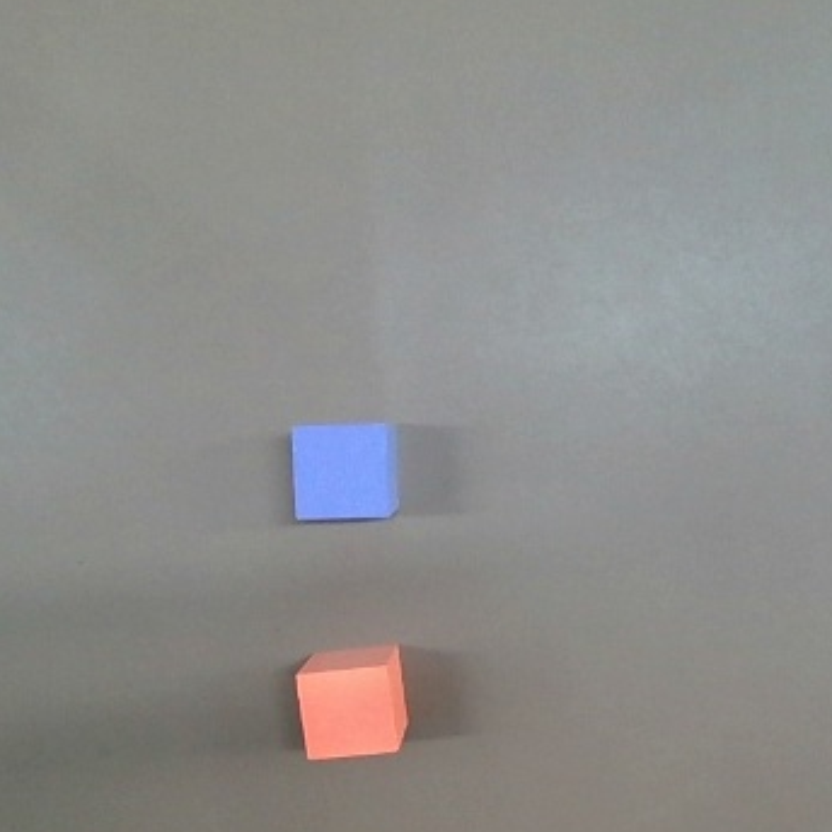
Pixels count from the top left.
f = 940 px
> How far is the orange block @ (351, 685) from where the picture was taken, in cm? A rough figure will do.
Approximately 62 centimetres.
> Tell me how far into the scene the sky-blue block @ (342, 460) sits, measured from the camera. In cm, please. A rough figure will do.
Roughly 60 centimetres from the viewpoint.
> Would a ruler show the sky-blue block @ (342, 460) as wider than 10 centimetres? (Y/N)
N
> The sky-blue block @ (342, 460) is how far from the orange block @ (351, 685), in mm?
roughly 150 millimetres
